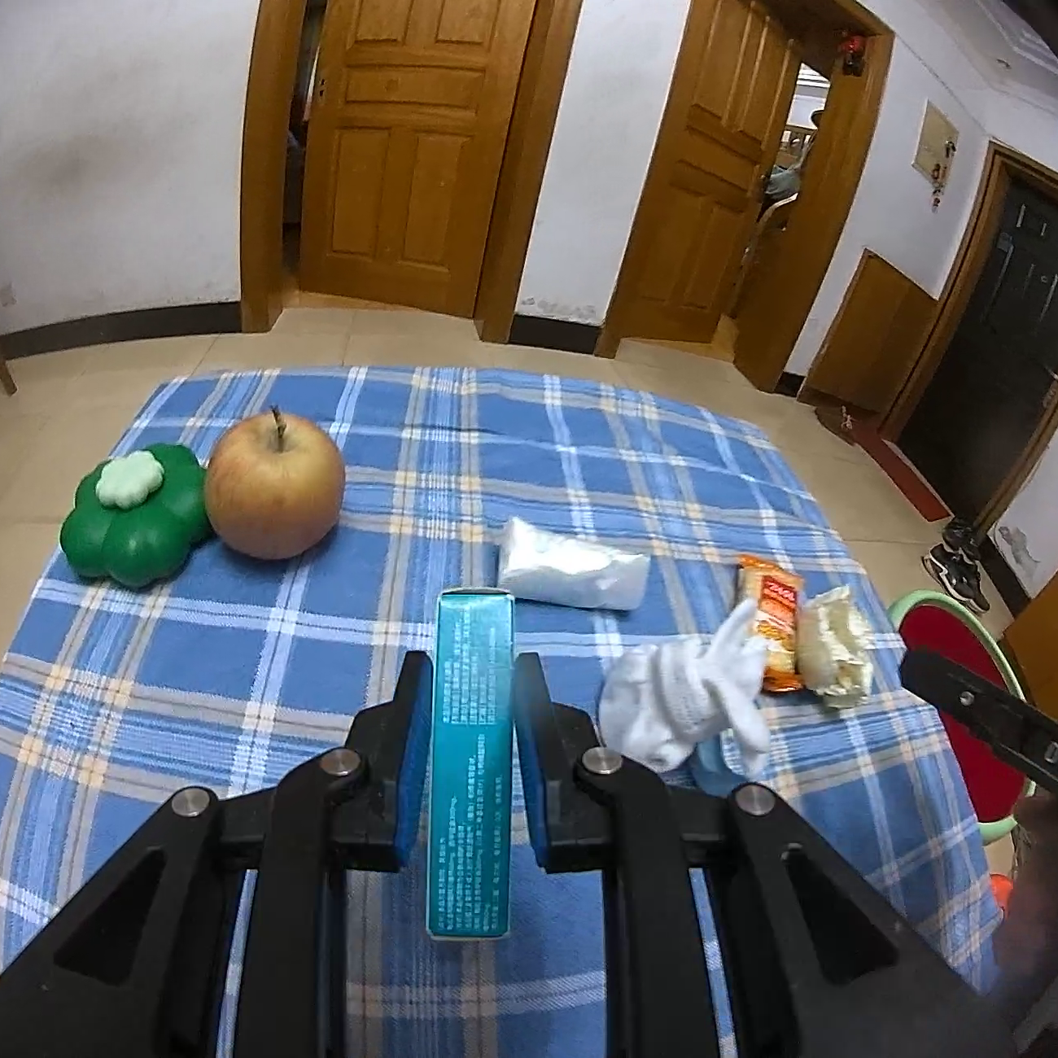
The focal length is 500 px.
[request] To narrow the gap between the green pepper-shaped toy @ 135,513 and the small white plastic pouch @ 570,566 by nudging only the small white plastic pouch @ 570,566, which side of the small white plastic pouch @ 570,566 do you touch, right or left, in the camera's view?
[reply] right
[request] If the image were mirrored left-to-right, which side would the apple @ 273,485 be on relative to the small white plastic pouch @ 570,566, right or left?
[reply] right
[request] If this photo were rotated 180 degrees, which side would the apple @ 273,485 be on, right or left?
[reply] right
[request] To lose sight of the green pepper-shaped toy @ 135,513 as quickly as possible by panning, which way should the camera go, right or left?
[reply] right
